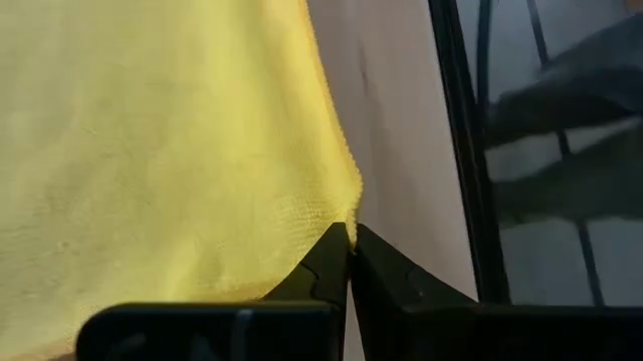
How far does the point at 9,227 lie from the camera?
0.103m

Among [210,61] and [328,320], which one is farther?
[210,61]

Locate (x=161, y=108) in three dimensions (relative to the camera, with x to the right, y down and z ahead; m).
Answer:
(-0.064, -0.029, 0.127)

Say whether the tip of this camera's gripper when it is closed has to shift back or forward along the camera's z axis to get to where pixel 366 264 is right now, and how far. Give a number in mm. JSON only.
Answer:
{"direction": "back", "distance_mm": 33}

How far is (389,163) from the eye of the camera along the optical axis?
163 mm

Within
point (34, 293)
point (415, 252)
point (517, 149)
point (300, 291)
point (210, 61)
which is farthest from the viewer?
point (517, 149)

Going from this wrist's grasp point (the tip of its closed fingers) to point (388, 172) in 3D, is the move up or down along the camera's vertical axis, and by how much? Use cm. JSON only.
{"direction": "up", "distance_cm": 2.4}

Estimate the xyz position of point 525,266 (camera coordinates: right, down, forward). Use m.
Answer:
(0.116, 0.048, 0.186)

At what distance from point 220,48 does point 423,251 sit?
0.133m

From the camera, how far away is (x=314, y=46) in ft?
0.496

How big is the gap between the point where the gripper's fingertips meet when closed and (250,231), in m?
0.043

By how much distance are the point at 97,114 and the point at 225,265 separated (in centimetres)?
7.3

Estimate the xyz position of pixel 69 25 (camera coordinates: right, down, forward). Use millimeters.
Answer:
(-94, -59, 119)

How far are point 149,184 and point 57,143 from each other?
32 mm

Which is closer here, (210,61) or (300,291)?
(300,291)

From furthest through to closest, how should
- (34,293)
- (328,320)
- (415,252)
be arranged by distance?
1. (415,252)
2. (34,293)
3. (328,320)

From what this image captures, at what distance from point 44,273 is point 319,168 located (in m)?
0.102

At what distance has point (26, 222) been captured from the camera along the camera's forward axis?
0.105 m

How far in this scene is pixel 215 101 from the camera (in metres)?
0.134

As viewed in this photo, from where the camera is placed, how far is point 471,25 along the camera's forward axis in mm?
204

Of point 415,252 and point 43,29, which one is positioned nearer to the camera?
point 43,29

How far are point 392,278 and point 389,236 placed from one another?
9.0 centimetres

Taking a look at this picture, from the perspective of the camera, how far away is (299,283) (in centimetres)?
6.5

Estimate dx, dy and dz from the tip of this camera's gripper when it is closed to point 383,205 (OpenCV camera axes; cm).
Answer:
(1.8, -0.9, 4.8)

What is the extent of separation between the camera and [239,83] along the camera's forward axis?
13.8 centimetres

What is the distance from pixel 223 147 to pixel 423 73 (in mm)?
119

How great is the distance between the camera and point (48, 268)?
105 millimetres
